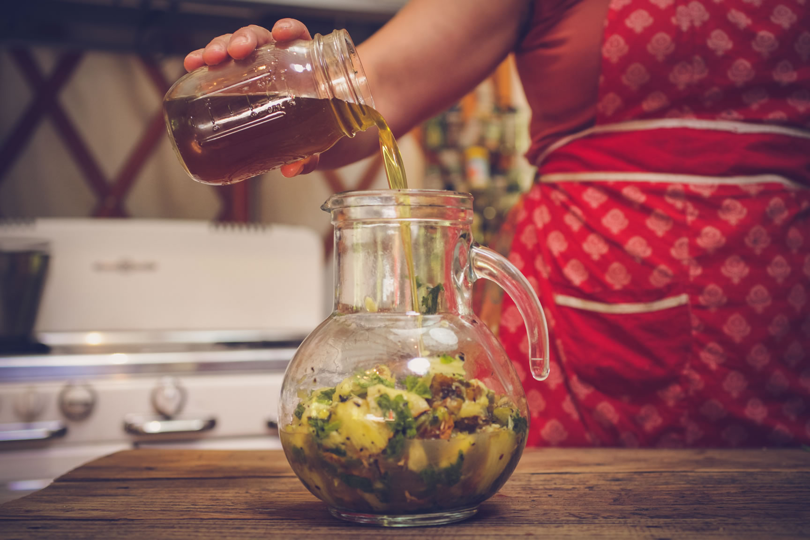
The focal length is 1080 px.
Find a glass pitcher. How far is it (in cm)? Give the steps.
Position in the image: (408, 367)
Edge pixels: (398, 525), (419, 192)
Apparent size = √((419 - 398)² + (525 - 192)²) = 334 px
Real size ≈ 21.5 cm
Distance from the camera = focal length × real size / apparent size = 1080 × 21.5 / 334 = 69.5 cm
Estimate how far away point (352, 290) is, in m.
0.739
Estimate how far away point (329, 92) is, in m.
0.811
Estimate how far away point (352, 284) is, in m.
0.739
